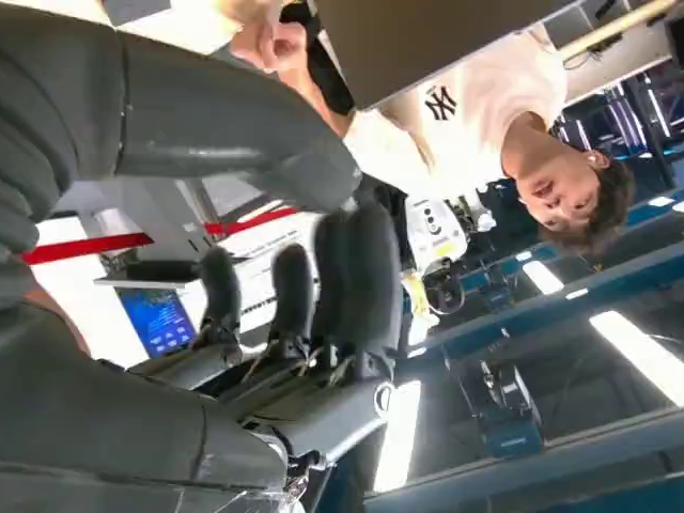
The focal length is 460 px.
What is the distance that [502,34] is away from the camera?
0.338 metres

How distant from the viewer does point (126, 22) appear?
0.524 metres

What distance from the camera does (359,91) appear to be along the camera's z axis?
374 millimetres

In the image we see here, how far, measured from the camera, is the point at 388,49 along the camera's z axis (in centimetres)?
37.0
